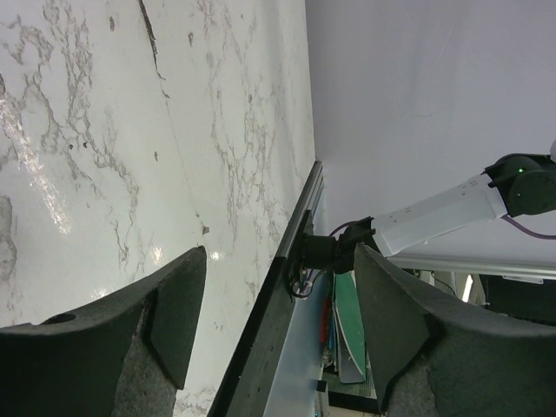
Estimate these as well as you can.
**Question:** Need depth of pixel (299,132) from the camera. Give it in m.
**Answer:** 0.623 m

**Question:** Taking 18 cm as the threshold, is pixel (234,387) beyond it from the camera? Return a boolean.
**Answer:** true

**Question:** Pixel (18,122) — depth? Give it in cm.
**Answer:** 13.9 cm

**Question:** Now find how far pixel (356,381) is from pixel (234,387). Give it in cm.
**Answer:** 71.6 cm

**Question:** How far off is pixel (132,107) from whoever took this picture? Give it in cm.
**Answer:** 20.3 cm

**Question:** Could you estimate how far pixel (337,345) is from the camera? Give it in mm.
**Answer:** 927 mm

